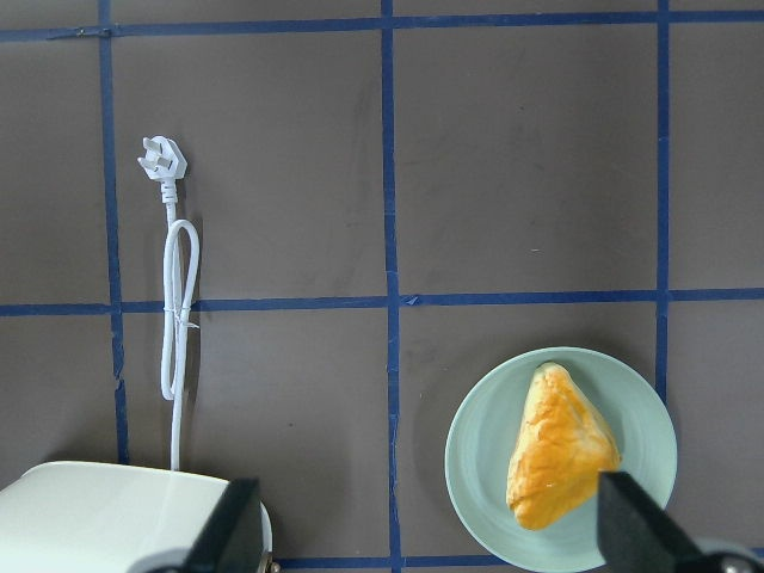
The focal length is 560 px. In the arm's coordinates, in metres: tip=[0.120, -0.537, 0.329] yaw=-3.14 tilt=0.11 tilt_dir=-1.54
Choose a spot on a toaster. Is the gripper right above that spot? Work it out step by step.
Toaster: at (119, 513)
Spot straight below the gripper: (401, 349)
Offset right in the picture ≈ -0.215 m
Offset up in the picture ≈ -0.111 m
Picture right, in the arm's axes = (cos(yaw), sin(yaw)) = (cos(-3.14), sin(-3.14)) = (-1.000, -0.002)
Picture up, in the arm's axes = (-sin(yaw), cos(yaw)) = (0.002, -1.000)
Move = offset right × picture right + offset up × picture up = -0.215 × (-1.000, -0.002) + (-0.111) × (0.002, -1.000) = (0.215, 0.111) m
Target = tip + move = (0.120, -0.537) + (0.215, 0.111) = (0.335, -0.426) m
Distance to move = √(0.215² + 0.111²) = 0.242 m
Lined up (within 0.02 m)? 0.242 ≥ 0.02, so no
